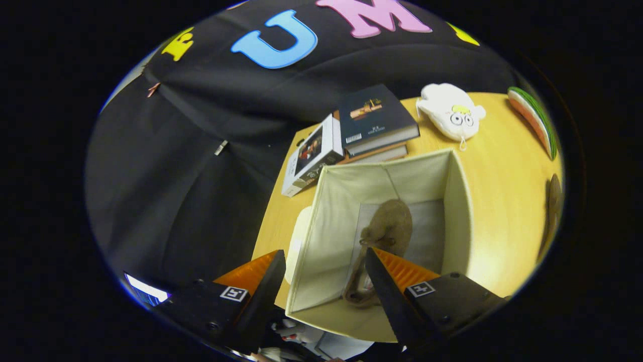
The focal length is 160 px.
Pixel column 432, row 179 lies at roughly 213 mm from the camera.
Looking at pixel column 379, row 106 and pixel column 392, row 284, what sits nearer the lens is pixel column 392, row 284.
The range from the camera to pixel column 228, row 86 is 531 mm.
